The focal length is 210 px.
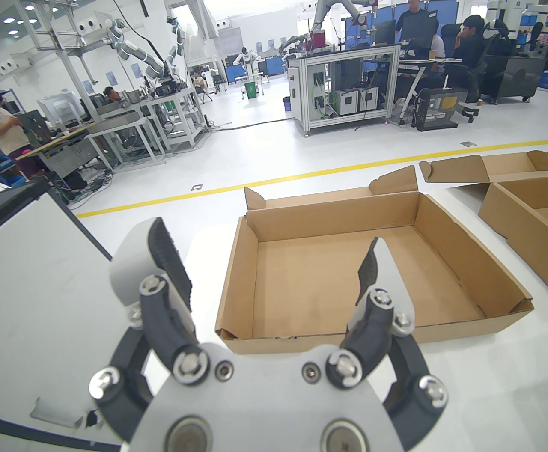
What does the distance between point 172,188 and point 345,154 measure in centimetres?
205.1

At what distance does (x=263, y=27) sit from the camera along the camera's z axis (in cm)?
460.4

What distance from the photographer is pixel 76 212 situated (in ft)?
8.056

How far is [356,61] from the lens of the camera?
273.6 cm

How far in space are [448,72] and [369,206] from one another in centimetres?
324.4

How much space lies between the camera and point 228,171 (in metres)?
2.489

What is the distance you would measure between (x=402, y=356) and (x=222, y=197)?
6.753 feet

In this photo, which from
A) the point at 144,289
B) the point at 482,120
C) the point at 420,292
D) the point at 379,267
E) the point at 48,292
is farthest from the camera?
the point at 482,120

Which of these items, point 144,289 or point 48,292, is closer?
point 144,289

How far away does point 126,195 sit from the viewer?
8.272 ft

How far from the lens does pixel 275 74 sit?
5455 millimetres

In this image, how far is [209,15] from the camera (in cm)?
473.6

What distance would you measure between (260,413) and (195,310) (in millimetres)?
311

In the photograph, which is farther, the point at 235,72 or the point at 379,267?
the point at 235,72

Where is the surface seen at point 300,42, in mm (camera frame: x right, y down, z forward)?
(519, -2903, 3029)

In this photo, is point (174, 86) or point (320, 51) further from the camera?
point (174, 86)

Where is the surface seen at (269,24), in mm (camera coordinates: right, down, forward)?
(69, -4779, 4506)

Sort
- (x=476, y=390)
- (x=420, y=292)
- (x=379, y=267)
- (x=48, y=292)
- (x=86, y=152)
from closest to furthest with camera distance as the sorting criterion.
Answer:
(x=379, y=267)
(x=476, y=390)
(x=420, y=292)
(x=48, y=292)
(x=86, y=152)

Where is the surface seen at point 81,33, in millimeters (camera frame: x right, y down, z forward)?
(-2798, -2951, 2683)

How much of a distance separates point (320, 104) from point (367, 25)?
119.1cm

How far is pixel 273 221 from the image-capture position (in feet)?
1.257

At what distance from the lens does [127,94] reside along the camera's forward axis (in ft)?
11.022

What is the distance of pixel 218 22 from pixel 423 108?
5556 mm
